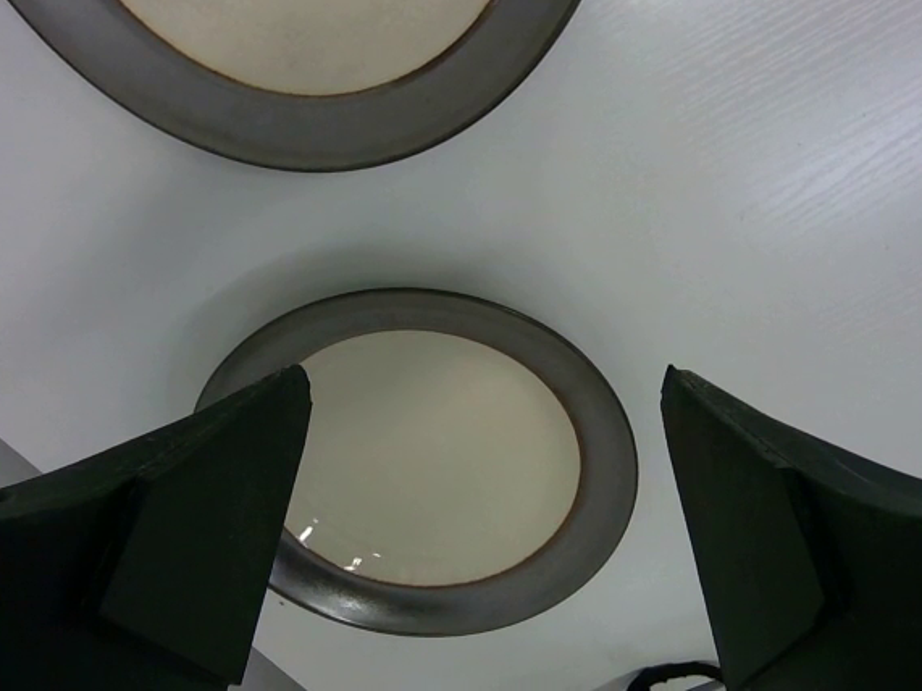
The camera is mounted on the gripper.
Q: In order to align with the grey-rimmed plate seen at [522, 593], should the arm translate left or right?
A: right
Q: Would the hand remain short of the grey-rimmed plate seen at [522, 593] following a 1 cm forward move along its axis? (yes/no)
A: Yes.
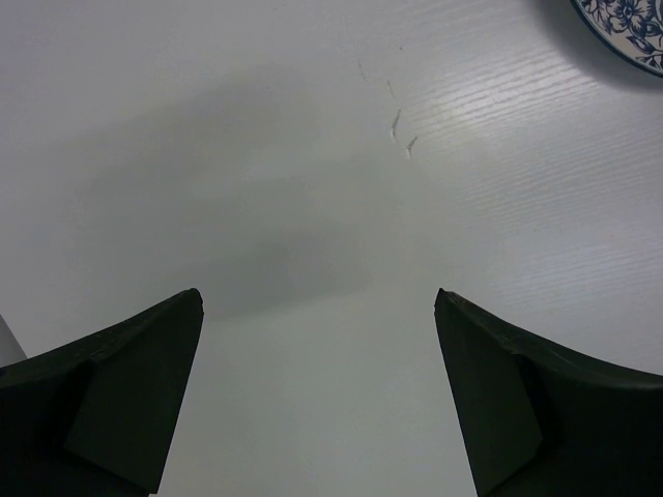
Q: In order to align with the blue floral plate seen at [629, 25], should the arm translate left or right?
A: right
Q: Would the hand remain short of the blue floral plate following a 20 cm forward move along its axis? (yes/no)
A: No.
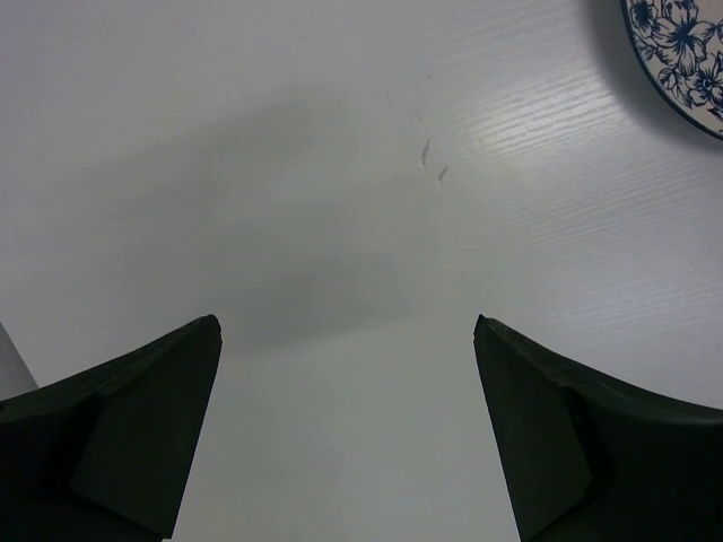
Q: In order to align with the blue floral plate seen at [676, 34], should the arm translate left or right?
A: right
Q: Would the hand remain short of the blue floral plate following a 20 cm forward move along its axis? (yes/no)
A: No.
